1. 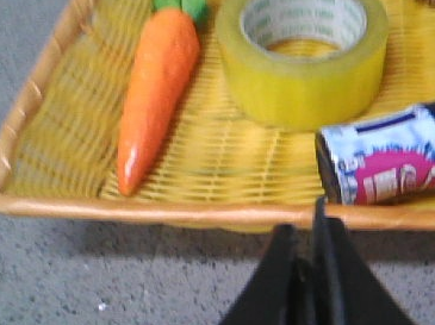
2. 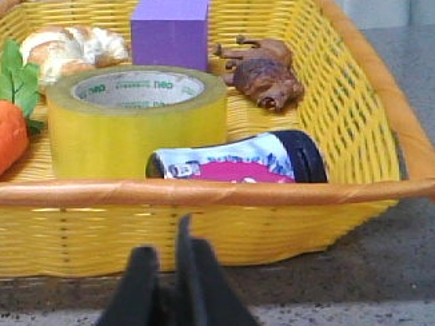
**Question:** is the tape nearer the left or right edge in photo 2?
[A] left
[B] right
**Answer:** A

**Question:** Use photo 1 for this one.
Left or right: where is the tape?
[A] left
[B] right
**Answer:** B

